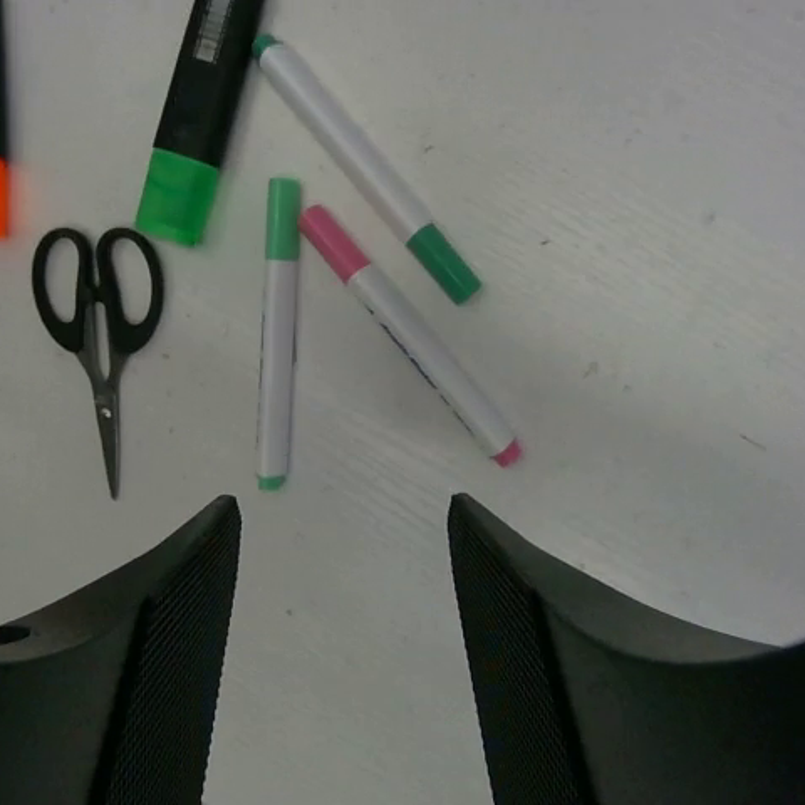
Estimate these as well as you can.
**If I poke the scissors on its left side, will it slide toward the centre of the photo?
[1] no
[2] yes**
[2] yes

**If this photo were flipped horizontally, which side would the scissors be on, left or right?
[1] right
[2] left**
[1] right

